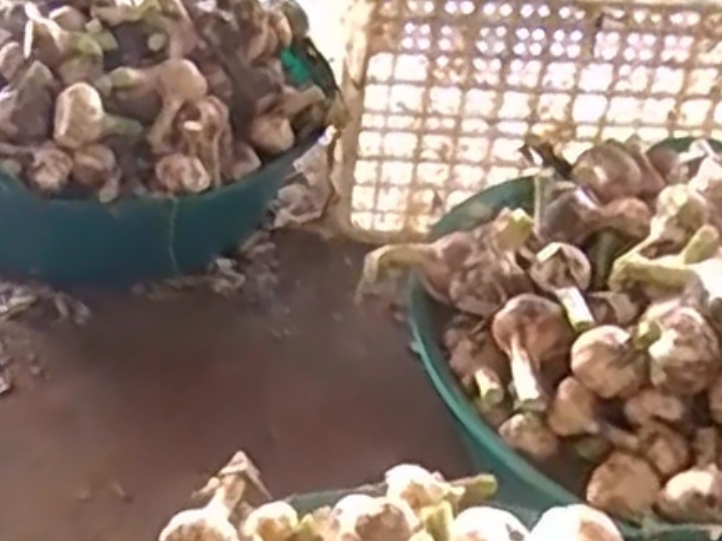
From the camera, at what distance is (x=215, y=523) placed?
29.20 inches

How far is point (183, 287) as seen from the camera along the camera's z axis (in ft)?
4.095

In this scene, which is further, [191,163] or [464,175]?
[464,175]

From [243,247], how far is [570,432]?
54.4 centimetres

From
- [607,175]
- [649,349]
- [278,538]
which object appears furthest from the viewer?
[607,175]

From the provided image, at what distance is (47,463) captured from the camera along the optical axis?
1041mm

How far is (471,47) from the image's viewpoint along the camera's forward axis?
120.4cm

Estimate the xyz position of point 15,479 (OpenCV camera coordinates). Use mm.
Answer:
(-328, 199, 1020)

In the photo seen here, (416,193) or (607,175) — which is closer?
(607,175)

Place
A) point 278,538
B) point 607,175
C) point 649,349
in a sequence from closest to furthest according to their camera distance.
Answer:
point 278,538, point 649,349, point 607,175

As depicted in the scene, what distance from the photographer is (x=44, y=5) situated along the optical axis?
1181mm

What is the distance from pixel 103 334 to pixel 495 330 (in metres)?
0.485

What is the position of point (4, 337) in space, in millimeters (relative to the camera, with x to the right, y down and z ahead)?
(-384, 72, 1151)

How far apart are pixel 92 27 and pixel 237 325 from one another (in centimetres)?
36.2

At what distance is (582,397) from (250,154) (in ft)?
1.572

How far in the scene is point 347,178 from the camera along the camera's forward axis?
4.170 feet

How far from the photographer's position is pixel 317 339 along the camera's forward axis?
120.2 cm

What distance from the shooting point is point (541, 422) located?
0.869 m

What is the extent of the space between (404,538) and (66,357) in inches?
25.93

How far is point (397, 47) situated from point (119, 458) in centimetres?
52.9

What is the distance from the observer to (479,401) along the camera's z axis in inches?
36.11

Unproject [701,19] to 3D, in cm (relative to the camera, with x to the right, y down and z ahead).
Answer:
(37.4, -27.7, 121.2)

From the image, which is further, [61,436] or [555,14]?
[555,14]
